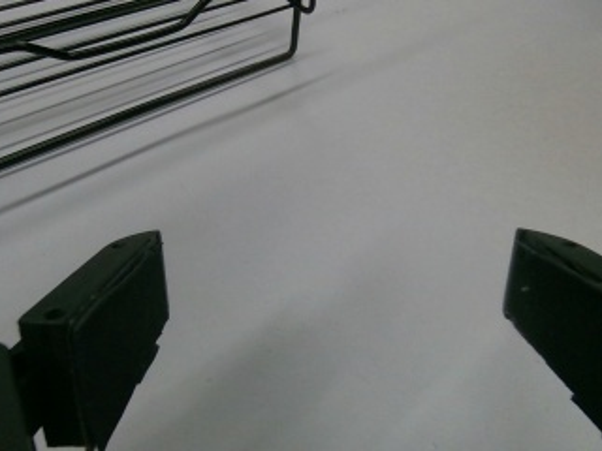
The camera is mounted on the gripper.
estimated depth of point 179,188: 0.180 m
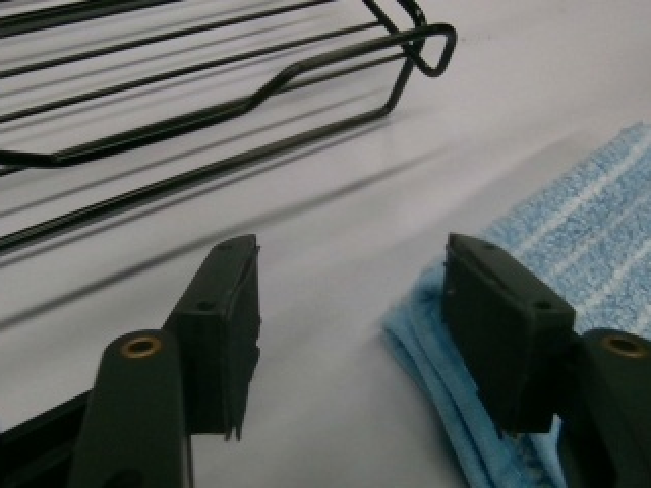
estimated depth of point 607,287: 0.136 m
